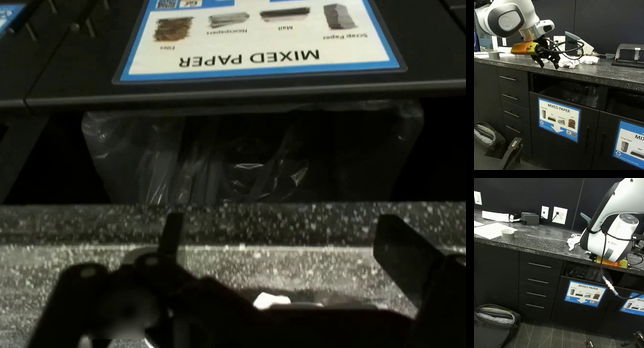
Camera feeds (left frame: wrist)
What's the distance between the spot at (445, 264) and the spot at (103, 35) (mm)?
roughly 438 millimeters
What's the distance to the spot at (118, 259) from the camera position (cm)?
roughly 23.2 centimeters
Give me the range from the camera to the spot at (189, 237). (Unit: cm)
roughly 22.4 centimeters
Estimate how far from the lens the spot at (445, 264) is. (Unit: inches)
roughly 4.7 inches
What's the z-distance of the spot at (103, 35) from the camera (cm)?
roughly 43.3 centimeters
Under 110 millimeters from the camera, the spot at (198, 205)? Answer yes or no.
no
